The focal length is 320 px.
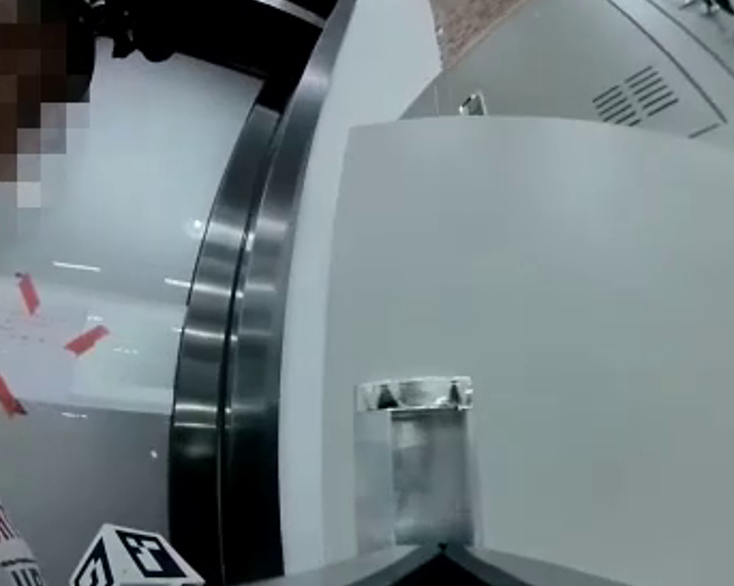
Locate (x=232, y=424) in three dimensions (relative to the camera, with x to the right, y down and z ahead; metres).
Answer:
(-0.214, 0.188, 0.470)

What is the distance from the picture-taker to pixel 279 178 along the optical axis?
719mm

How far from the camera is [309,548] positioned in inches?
16.57

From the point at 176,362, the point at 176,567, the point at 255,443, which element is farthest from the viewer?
the point at 176,362

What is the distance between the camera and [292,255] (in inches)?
25.85

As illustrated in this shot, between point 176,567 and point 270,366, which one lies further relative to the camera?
point 270,366

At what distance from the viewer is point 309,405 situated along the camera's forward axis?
0.54m

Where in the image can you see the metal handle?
[414,458]

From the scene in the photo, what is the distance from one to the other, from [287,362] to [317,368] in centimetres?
5.4

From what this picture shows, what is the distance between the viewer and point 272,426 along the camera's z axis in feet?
1.61

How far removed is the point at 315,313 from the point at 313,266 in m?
0.10

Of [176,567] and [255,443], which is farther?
[255,443]

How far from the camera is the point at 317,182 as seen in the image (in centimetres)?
77.1

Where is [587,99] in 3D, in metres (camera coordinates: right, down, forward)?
(0.196, -0.206, 0.265)

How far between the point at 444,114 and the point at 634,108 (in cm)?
32.8

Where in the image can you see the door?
(630, 336)

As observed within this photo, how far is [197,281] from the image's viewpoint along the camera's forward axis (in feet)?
2.49

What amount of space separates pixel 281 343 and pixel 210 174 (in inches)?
24.64

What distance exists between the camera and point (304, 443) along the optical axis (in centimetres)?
50.9
